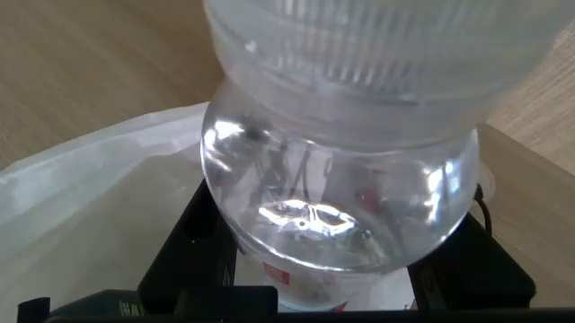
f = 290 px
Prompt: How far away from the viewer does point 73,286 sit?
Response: 235mm

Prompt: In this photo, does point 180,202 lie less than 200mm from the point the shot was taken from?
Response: Nope

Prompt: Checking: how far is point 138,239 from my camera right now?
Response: 253mm

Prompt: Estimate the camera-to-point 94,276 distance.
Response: 240mm

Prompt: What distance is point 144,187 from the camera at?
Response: 264mm

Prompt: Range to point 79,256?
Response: 241mm

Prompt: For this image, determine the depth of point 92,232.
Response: 247mm

